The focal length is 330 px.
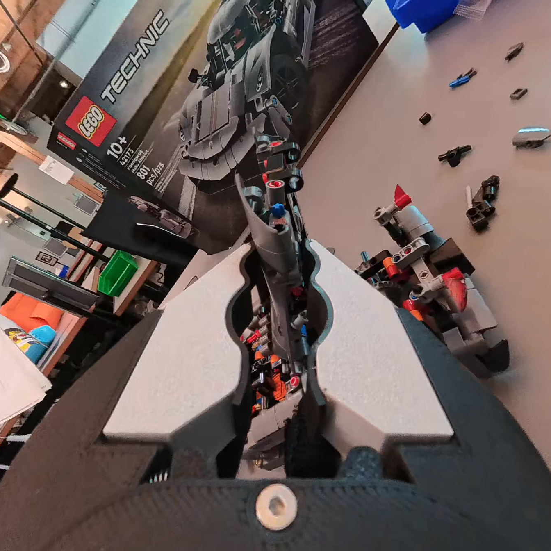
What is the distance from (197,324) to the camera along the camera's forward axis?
8.9 centimetres

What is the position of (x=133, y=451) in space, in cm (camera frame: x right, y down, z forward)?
(-2.6, 3.2, 6.0)

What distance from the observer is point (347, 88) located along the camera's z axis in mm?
500

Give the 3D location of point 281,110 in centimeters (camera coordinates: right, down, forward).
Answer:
(0.8, -23.4, 47.0)

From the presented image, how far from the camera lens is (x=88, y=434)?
63mm

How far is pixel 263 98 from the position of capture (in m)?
0.455

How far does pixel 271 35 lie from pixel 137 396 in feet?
1.629

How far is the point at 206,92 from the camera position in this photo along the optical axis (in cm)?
42.5

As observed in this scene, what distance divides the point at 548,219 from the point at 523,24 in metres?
0.220

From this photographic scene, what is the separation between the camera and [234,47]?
1.380ft

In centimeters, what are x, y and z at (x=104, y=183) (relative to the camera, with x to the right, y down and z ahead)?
(-23.5, -12.6, 45.8)

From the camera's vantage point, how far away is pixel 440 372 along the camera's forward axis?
0.075 m

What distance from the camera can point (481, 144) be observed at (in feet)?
0.824

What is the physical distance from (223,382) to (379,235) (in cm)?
23.8

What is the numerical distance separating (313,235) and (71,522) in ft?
1.066

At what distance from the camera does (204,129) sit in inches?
17.28

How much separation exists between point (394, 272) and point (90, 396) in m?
0.180
